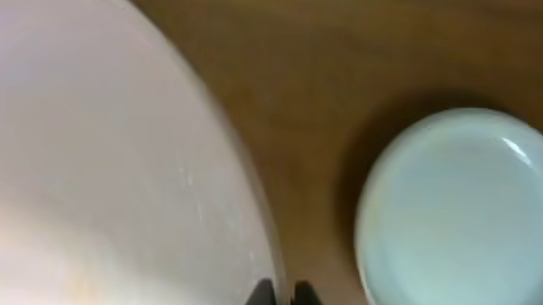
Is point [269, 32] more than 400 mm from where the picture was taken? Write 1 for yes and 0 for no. 0
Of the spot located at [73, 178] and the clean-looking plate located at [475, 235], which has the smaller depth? the spot located at [73, 178]
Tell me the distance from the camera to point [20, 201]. 141 mm
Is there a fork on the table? No, none is visible.
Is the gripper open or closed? It looks nearly closed.
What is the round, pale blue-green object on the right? It looks like a small dish or bowl.
